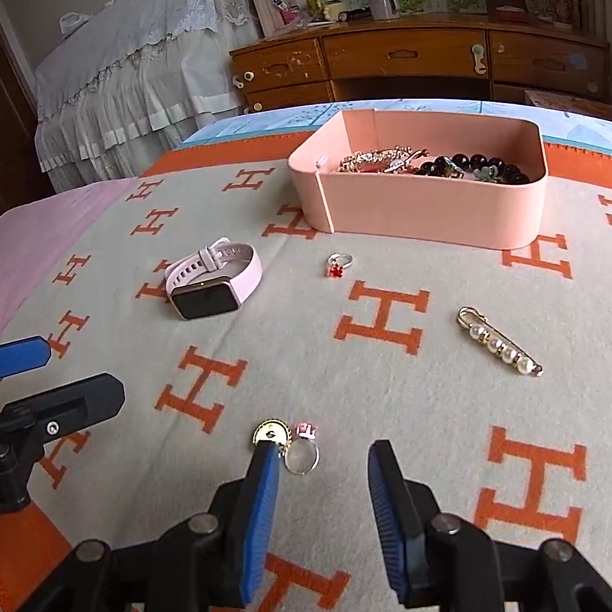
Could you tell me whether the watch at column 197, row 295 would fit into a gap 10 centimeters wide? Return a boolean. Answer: true
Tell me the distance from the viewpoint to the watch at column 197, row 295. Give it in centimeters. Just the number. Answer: 22.1
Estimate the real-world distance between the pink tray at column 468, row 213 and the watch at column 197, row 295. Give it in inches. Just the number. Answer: 6.7
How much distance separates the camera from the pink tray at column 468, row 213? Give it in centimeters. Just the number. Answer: 20.4
